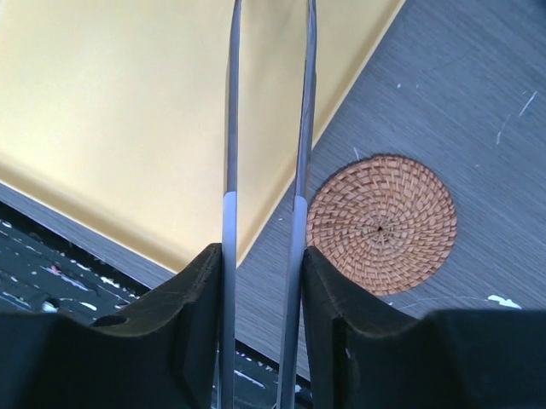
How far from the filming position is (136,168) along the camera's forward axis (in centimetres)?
25.6

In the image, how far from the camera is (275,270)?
28.1cm

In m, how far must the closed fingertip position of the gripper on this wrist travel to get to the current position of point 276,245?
0.127

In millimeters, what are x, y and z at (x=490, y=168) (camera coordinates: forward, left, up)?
(254, -150, 25)

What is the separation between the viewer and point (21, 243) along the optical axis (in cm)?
27.8

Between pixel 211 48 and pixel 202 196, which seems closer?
pixel 211 48

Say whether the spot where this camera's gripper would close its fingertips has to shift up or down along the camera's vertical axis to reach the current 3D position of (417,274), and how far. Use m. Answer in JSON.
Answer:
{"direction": "down", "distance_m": 0.033}

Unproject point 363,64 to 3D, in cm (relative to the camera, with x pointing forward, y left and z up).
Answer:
(22.4, -5.4, 8.5)

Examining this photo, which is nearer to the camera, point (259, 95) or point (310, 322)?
point (310, 322)

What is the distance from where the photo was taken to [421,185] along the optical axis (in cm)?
25.3

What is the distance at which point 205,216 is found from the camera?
10.49 inches

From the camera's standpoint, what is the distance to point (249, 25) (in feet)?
0.745

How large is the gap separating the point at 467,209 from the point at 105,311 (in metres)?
0.289

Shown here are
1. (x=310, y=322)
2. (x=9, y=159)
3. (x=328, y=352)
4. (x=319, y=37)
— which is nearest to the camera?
(x=328, y=352)

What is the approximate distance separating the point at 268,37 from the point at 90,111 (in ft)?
0.416

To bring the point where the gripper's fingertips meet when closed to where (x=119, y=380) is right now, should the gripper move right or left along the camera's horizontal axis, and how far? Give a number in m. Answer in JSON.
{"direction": "left", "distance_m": 0.017}

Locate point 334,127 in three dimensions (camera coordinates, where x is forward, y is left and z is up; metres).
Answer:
(0.248, -0.041, 0.052)

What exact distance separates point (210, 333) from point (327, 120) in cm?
16.3

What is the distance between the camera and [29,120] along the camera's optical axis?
0.811ft

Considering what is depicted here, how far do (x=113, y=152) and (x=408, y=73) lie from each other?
0.202 meters

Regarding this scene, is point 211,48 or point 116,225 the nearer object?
point 211,48

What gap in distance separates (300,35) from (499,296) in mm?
243

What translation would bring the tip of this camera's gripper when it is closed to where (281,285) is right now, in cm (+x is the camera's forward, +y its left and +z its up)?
(13.6, -1.1, -4.2)

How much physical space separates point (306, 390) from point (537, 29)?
31.3 centimetres

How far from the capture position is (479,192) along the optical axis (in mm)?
260

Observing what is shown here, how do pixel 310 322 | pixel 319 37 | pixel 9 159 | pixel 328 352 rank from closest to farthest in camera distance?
pixel 328 352 → pixel 310 322 → pixel 319 37 → pixel 9 159

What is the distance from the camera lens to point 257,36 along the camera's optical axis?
0.751ft
